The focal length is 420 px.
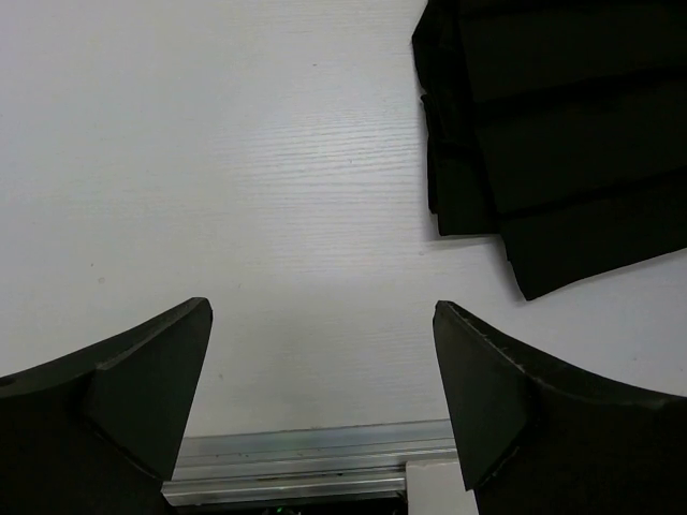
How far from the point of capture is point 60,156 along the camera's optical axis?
33.4 cm

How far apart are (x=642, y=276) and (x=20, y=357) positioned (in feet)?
1.646

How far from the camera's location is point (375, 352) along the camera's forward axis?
0.334 metres

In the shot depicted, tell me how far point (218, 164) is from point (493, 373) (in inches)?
11.54

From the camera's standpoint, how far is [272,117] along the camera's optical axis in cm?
33.7

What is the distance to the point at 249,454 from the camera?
1.081 feet

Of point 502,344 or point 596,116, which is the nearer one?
point 502,344

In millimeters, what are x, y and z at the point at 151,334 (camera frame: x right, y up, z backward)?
(-47, -19, -107)

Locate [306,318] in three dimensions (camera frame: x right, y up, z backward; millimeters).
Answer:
(-23, -45, -333)

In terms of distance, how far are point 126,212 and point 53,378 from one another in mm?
286

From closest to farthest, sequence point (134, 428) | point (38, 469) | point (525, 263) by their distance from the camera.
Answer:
point (38, 469) < point (134, 428) < point (525, 263)

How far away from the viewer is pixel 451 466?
325mm

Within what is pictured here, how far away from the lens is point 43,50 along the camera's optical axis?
0.336m

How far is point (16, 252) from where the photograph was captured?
0.331 meters

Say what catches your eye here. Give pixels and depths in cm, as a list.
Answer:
- clothing [558,129]: 32.1 cm
- rail [311,460]: 33.0 cm

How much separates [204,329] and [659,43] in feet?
1.288

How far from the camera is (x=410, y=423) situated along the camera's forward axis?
13.07 inches

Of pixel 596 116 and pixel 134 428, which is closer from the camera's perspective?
pixel 134 428
